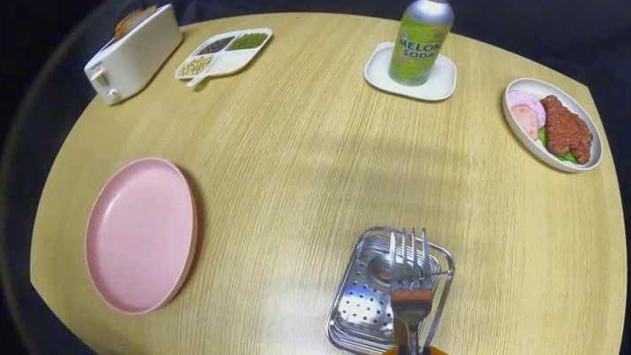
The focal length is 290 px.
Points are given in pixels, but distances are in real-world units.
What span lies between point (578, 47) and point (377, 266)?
0.697 metres

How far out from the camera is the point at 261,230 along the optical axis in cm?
31.0

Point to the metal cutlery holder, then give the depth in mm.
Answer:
(361, 318), 244 mm

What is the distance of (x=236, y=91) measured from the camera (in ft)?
1.391

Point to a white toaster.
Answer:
(132, 54)

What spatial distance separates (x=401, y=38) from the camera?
1.023 ft

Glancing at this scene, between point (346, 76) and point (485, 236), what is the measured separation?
325 millimetres

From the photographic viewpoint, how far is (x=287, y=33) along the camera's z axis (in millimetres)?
499

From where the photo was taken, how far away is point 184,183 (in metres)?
0.322

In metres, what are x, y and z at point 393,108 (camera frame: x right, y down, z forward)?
(0.098, -0.111, 0.377)

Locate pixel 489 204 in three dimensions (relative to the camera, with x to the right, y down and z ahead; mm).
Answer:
(202, 31, 291)

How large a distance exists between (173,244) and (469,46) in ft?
1.962

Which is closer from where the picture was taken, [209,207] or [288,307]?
[288,307]

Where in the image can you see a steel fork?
[410,274]

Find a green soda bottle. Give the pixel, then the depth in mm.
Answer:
(422, 36), 289 mm

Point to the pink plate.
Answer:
(141, 235)

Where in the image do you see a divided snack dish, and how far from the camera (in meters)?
(223, 52), 0.463 meters

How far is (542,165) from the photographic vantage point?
0.311 metres

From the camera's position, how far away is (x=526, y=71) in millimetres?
413

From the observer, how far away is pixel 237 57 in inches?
17.69

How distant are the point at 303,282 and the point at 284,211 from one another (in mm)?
90

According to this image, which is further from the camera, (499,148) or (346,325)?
(499,148)

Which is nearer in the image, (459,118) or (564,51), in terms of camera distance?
(459,118)
